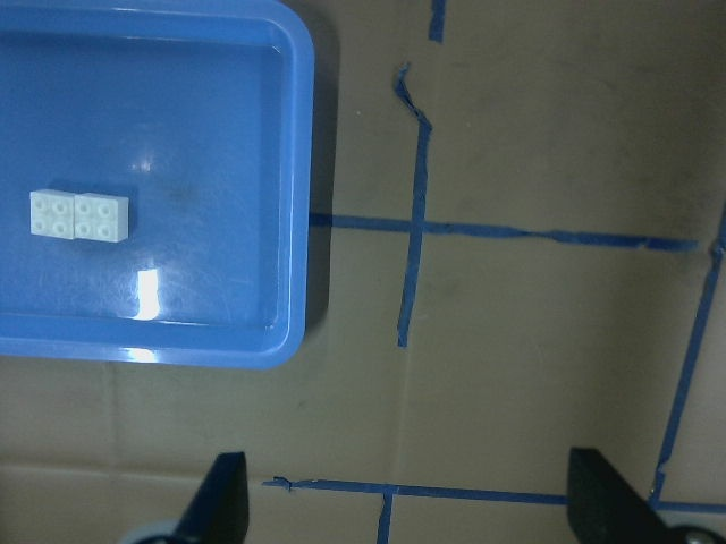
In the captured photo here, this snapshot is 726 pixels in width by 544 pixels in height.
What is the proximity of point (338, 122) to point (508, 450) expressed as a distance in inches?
12.21

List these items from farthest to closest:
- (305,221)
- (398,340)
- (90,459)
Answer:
(90,459) → (398,340) → (305,221)

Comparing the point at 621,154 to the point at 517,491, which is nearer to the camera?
the point at 621,154

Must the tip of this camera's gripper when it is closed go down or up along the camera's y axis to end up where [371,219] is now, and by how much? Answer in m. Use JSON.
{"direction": "up", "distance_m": 0.099}

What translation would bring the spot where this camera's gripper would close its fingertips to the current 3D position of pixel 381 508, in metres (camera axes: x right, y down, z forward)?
(0.003, 0.156, 0.316)

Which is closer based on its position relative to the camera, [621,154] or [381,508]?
[621,154]

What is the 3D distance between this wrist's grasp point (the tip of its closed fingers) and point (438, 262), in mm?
268

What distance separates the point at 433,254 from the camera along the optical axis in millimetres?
415

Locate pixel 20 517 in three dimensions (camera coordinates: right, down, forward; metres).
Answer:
(-0.320, 0.228, 0.485)

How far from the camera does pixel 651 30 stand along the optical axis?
370mm

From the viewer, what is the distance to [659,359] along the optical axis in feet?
1.43

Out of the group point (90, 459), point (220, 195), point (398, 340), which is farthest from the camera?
point (90, 459)

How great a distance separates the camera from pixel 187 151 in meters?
0.40

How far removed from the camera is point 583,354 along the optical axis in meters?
0.43

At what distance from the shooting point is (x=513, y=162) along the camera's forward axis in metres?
0.40

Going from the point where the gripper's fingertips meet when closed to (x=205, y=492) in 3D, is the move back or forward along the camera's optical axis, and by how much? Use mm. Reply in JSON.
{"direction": "back", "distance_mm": 38}

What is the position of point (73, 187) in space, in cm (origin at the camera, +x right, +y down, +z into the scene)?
(-22.5, -6.5, 40.5)

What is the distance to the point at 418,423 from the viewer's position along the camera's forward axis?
0.45 metres

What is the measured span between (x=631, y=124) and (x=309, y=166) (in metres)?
0.24

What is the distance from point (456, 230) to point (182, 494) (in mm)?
339

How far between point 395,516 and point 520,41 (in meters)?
0.41

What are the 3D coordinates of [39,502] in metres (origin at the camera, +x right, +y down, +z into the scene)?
(-0.299, 0.212, 0.481)

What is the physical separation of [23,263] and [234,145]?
7.83 inches

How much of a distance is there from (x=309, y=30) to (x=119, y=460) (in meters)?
0.40

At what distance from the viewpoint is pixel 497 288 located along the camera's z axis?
16.57 inches

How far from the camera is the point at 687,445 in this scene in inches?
17.92
